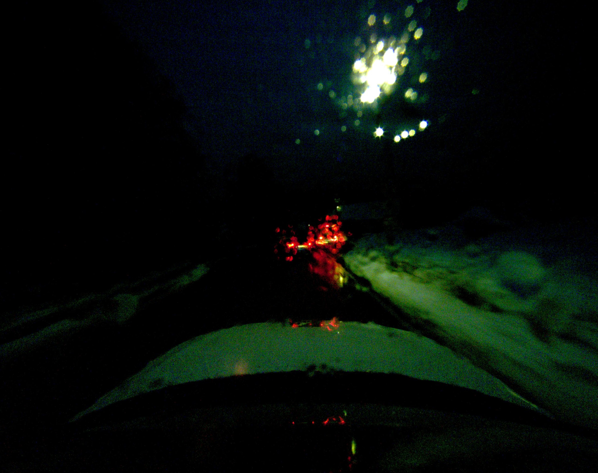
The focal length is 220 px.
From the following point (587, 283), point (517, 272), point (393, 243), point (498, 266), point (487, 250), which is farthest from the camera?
point (393, 243)

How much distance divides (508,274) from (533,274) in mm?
508

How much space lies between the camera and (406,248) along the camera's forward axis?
13.3 meters

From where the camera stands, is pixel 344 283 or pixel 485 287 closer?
pixel 485 287

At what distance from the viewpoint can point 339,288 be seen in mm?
6536

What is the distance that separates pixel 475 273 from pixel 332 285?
3.77 metres

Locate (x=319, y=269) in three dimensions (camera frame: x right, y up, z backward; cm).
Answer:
(76, -155, -1024)

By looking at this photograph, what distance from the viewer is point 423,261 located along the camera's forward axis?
8440 mm

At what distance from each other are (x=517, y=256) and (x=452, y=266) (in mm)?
3113

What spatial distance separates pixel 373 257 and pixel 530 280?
5347mm

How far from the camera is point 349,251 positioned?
57.6 feet

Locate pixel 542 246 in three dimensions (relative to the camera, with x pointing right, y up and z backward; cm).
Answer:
(958, -46, -896)

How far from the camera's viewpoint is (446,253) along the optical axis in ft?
32.5

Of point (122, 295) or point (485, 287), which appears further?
point (122, 295)

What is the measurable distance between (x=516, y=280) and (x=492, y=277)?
0.63 meters

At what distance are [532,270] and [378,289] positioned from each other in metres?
4.08

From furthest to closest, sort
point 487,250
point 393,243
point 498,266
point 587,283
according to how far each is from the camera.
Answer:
point 393,243, point 487,250, point 498,266, point 587,283

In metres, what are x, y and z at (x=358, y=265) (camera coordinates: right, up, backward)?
(2.41, -1.28, -9.74)

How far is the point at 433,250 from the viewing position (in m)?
11.1

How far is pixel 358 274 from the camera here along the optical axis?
7986mm

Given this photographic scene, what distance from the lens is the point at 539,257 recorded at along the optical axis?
7.42m

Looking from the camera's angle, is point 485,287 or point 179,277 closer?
point 485,287

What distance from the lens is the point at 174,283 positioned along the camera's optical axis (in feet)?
27.6
